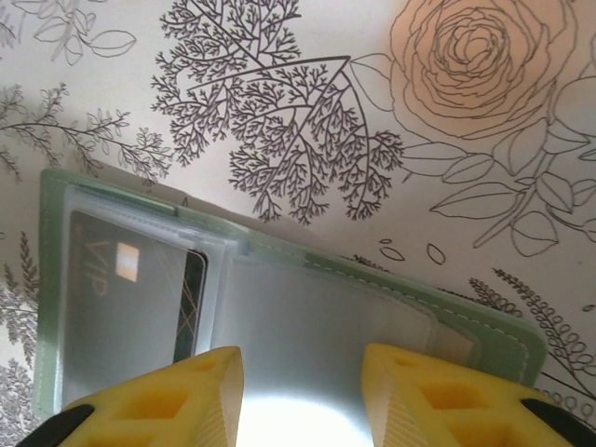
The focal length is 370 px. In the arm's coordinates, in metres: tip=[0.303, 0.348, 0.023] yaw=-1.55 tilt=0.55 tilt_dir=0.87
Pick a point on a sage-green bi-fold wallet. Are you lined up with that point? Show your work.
Sage-green bi-fold wallet: pixel (154, 283)
Where the gripper would land: (316, 349)
Gap right in the image ≈ -0.048 m
Gap up in the image ≈ 0.017 m
Image right, in the arm's axes = (cos(yaw), sin(yaw)) = (cos(-1.55), sin(-1.55)) = (0.021, -1.000)
Image up, in the arm's axes = (-sin(yaw), cos(yaw)) = (1.000, 0.021)
Move = gap right × image right + gap up × image up = -0.048 × (0.021, -1.000) + 0.017 × (1.000, 0.021) = (0.016, 0.048) m
New position = tip + move = (0.303, 0.348) + (0.016, 0.048) = (0.319, 0.396) m
Length of the move = √(0.016² + 0.048²) = 0.051 m
Lined up (within 0.02 m)? 0.051 ≥ 0.02, so no
